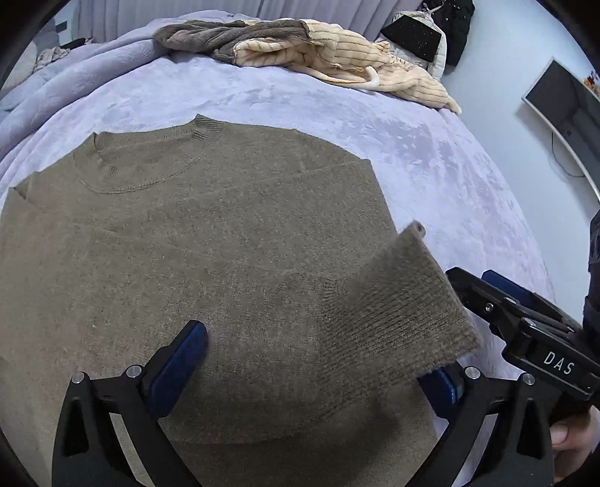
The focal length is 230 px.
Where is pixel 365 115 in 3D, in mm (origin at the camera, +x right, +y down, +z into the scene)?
(95, -209, 291)

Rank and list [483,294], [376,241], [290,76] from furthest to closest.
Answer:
[290,76], [376,241], [483,294]

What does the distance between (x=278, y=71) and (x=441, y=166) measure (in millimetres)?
317

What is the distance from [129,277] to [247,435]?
12.2cm

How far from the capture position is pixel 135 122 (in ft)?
0.623

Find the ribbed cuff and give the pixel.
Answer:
(405, 299)

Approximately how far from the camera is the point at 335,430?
4.39 inches

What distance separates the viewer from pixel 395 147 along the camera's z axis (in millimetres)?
284

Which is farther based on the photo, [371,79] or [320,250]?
[371,79]

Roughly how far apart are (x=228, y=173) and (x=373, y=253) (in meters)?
0.139

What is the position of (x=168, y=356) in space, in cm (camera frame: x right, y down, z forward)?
(-5.3, 4.0, 7.6)

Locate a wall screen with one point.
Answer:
(563, 109)

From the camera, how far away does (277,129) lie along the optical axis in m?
0.215

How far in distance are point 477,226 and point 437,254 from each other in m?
0.127

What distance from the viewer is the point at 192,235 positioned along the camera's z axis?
0.493 ft

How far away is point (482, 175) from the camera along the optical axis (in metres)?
0.339

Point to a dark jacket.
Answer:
(459,29)

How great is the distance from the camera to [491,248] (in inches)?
9.90

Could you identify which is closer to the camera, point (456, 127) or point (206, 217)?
point (206, 217)

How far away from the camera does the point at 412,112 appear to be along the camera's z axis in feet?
1.317

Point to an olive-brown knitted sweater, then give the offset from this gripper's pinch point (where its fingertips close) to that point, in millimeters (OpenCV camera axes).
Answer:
(224, 232), offset (-54, -51, 28)
